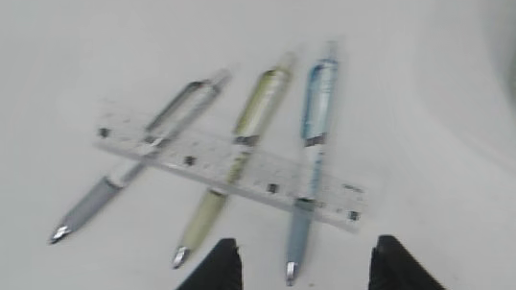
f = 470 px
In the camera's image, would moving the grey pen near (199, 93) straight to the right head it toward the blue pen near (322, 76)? yes
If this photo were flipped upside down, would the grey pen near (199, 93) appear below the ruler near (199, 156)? yes
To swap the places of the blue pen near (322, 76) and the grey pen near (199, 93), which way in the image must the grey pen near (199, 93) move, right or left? right
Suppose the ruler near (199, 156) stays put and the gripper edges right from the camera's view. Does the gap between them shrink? no
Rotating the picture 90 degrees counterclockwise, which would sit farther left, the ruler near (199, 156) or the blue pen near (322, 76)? the blue pen
